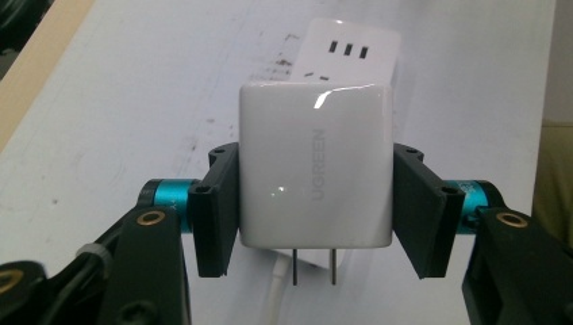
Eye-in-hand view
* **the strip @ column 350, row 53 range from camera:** 261mm
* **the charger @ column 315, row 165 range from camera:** 91mm
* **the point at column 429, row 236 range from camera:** 76mm
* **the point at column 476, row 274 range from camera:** 72mm
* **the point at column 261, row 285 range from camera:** 231mm
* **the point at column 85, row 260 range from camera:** 65mm
